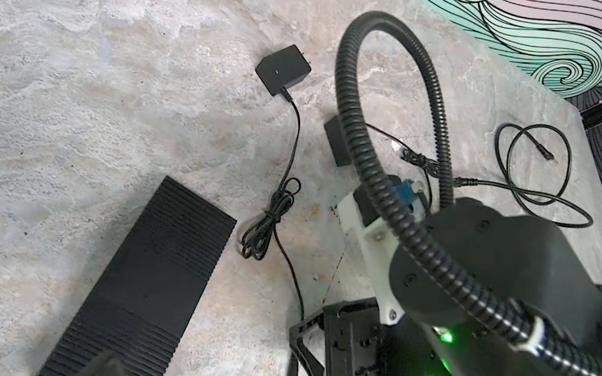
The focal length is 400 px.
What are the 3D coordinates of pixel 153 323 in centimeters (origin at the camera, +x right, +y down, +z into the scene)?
(-9.8, 8.2, 27.9)

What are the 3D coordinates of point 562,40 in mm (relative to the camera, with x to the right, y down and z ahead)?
(522, -276, 745)

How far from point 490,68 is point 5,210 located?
74.4 centimetres

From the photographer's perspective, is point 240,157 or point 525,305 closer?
point 525,305

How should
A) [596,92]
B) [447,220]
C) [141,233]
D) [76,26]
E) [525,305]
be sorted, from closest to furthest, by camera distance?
[525,305]
[447,220]
[141,233]
[76,26]
[596,92]

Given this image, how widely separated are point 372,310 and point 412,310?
0.103m

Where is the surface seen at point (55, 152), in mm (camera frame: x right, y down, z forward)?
(-183, -26, 302)

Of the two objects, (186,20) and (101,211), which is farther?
(186,20)

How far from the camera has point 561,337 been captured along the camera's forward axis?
0.132m

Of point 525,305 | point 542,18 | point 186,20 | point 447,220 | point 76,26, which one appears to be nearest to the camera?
point 525,305

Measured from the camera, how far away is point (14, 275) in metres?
0.269

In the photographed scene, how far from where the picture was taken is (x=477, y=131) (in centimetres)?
61.7

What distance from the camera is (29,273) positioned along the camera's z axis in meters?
0.274

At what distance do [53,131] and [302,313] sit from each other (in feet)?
0.799

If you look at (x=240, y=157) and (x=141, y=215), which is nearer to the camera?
(x=141, y=215)

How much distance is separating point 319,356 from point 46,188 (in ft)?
0.810

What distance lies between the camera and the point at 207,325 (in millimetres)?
323

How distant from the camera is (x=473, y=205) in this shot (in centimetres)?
18.4

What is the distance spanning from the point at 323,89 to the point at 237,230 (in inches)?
7.85

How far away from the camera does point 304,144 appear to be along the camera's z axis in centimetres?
42.7

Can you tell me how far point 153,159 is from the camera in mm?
338

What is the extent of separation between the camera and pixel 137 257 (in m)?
0.286

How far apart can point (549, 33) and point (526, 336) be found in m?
0.805
